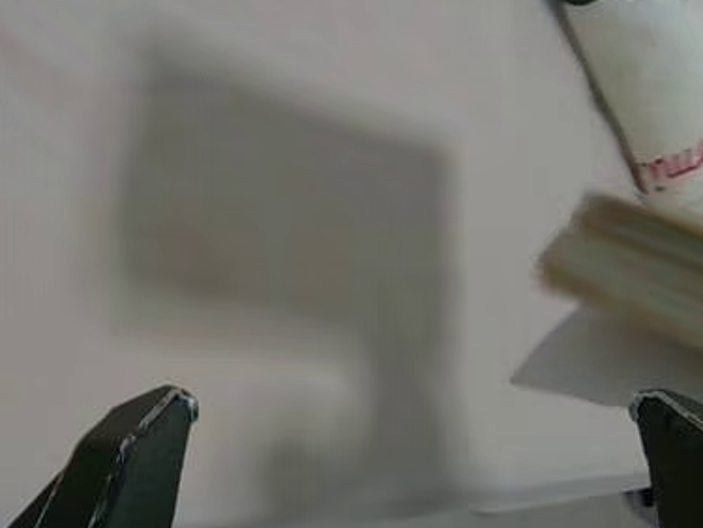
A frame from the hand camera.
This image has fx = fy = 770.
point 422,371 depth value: 453mm.
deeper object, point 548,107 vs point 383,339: Point 548,107.
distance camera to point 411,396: 447mm.
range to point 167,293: 348mm.
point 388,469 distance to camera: 433mm.
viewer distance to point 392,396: 436mm.
